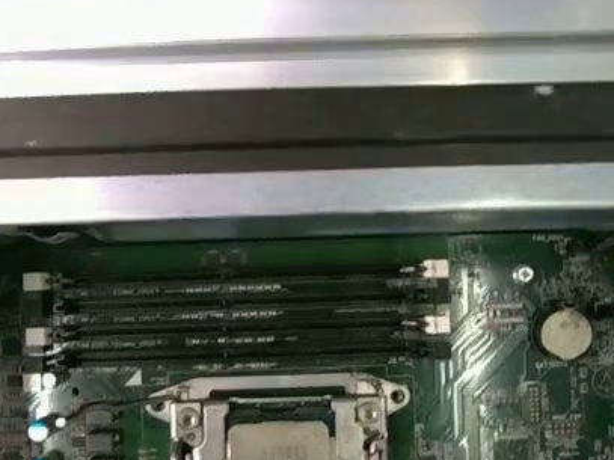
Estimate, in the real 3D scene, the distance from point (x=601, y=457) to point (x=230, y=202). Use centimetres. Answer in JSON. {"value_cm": 22.1}
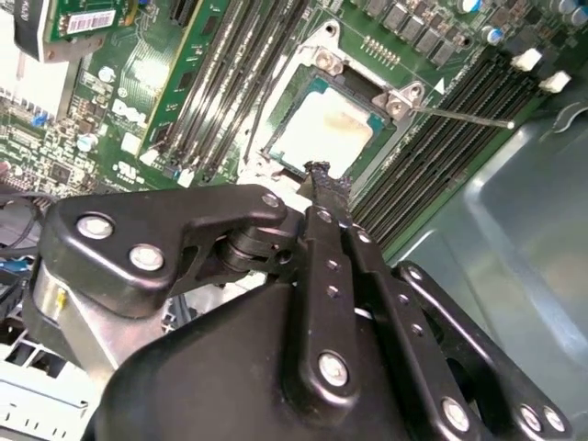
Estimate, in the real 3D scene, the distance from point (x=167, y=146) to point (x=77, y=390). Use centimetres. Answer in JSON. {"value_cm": 16.7}
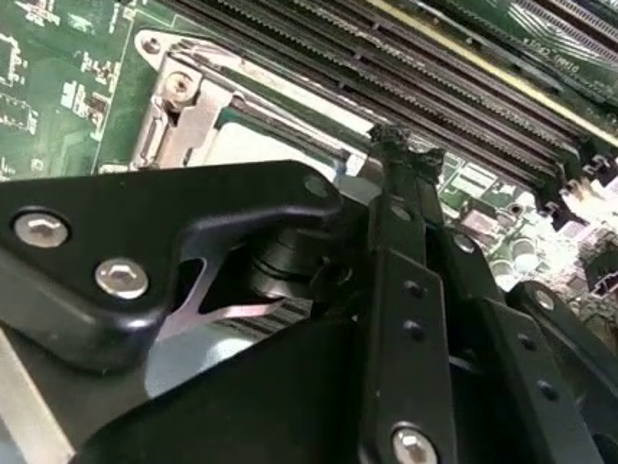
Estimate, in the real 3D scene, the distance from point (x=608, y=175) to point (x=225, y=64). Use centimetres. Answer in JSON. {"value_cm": 11.3}
